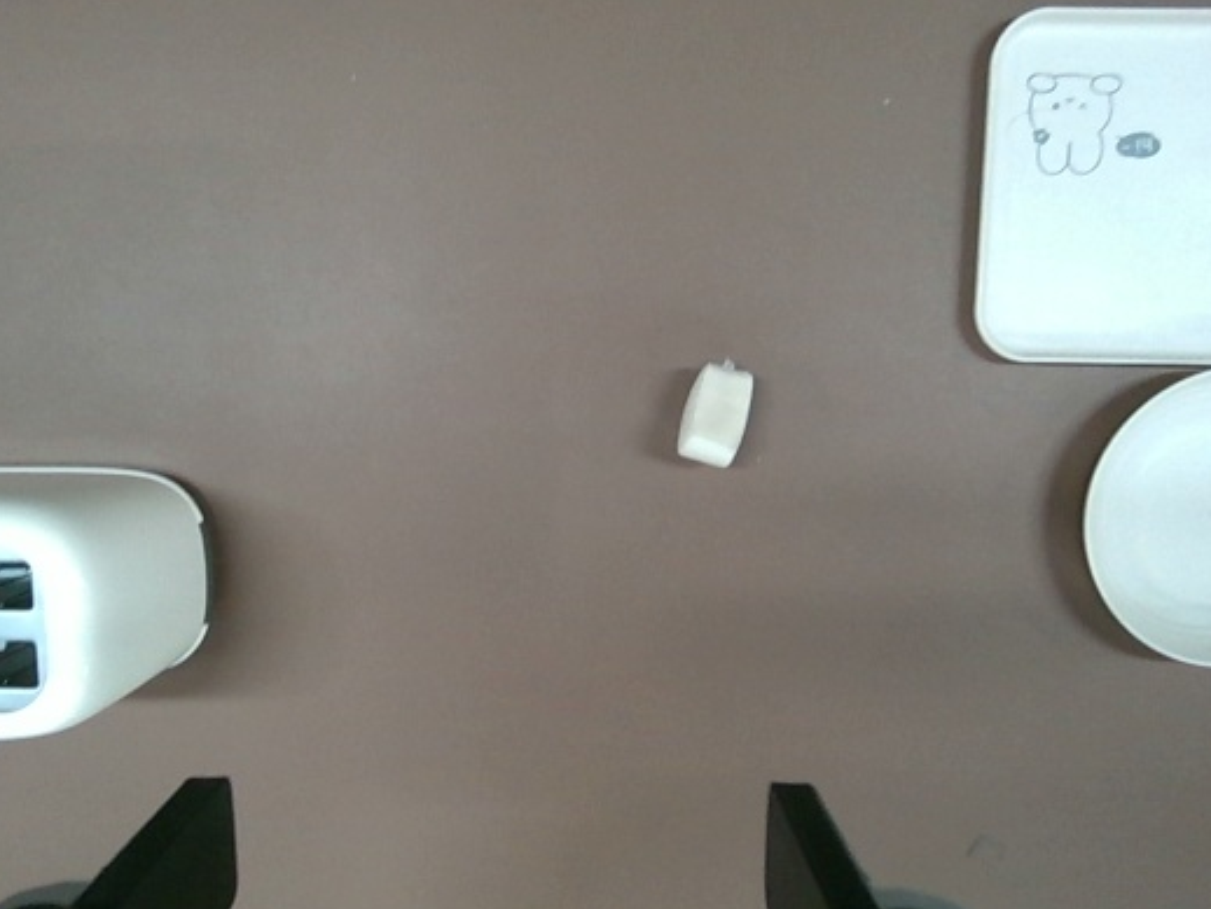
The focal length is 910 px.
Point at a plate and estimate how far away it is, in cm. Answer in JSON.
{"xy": [1191, 505], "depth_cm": 60.6}
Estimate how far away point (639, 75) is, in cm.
58.2
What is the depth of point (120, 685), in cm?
50.9
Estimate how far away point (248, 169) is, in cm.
59.0
